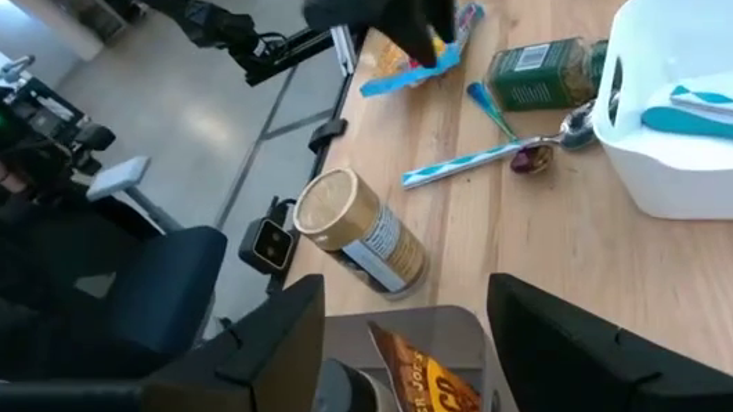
**Give the depth of pixel (455, 379) relative to the camera. Report lengths in centimeters. Roughly is fine. Digits only.**
23

**Depth of pixel (266, 58) from the viewer in centimeters? Roughly is fine. Digits only.**
82

**Report the depth value at pixel (183, 162). Report lengths in centimeters. Roughly is fine. Digits only.**
314

**Checking: how far is pixel (266, 58) from pixel (183, 162) in centimeters? Roughly is fine. Digits only.**
257

**which is nearer, pixel (606, 22) or pixel (387, 398)**
pixel (387, 398)

